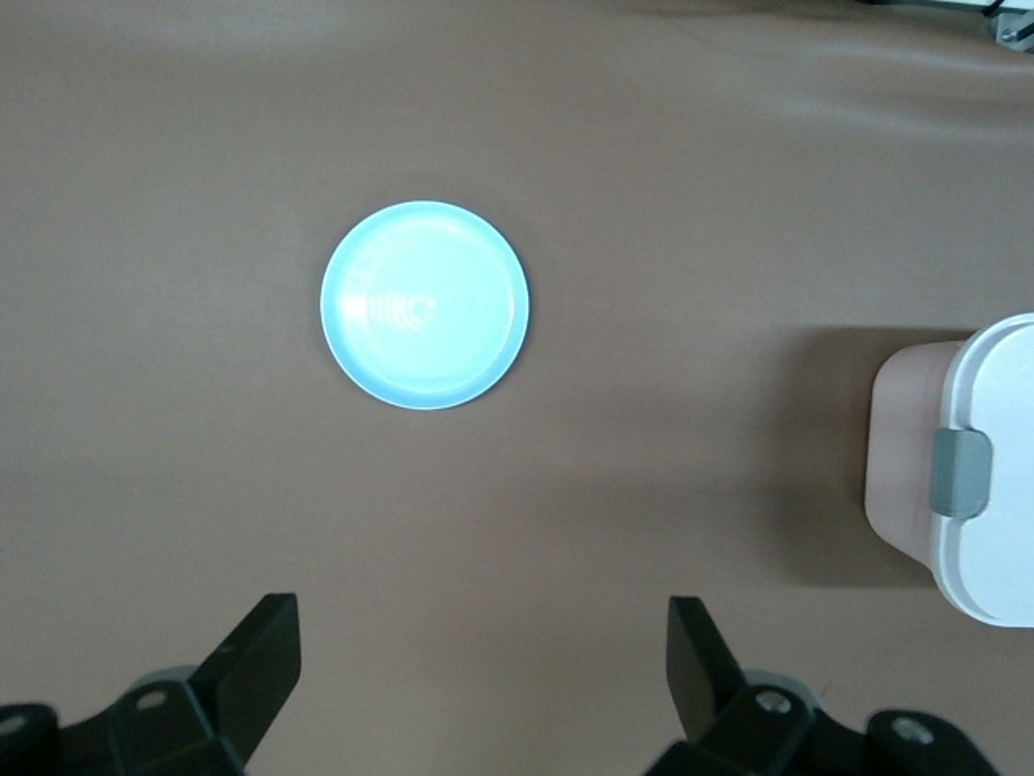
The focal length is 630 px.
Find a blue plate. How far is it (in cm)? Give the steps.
Location: (425, 286)
Endpoints: (351, 232), (499, 379)
Size in pixels = √((499 - 351)² + (379 - 232)²) = 209 px
Actual size ≈ 18.6 cm
Distance from the camera = focal length × actual size / size in pixels = 630 × 18.6 / 209 = 56.1 cm
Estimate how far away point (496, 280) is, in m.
0.573
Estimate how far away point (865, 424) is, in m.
0.612
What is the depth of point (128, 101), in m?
0.549
